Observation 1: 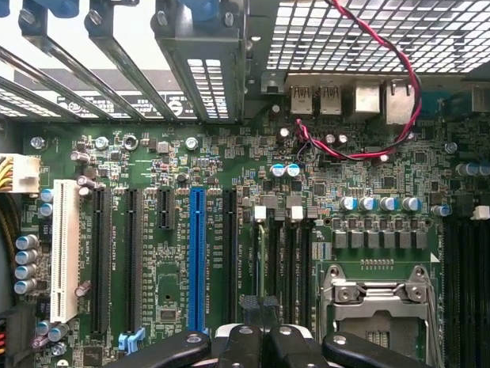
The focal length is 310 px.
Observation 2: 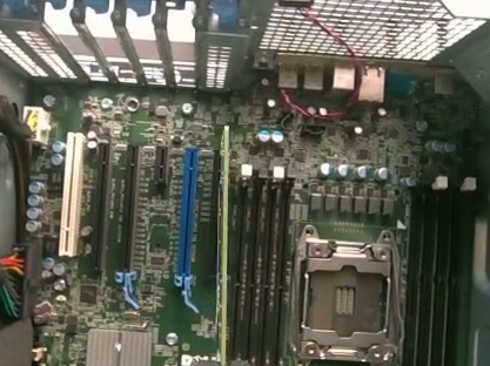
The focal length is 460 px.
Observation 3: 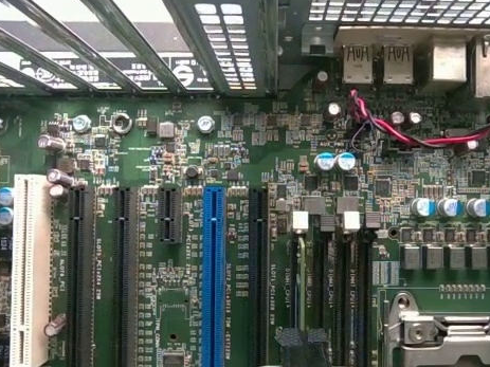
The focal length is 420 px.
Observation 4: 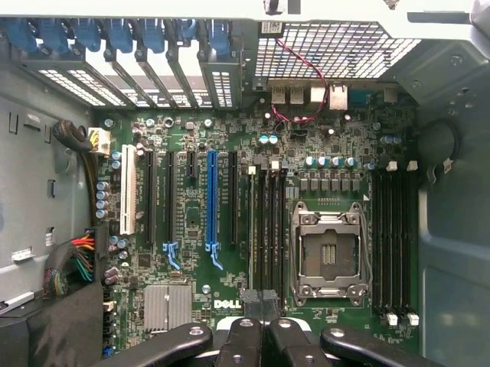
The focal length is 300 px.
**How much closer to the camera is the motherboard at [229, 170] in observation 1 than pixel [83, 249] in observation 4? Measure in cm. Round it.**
6 centimeters

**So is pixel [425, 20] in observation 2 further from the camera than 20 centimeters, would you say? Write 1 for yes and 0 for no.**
1

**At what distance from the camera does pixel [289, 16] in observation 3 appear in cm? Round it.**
15 centimeters

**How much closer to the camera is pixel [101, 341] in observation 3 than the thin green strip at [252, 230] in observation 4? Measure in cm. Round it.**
10 centimeters

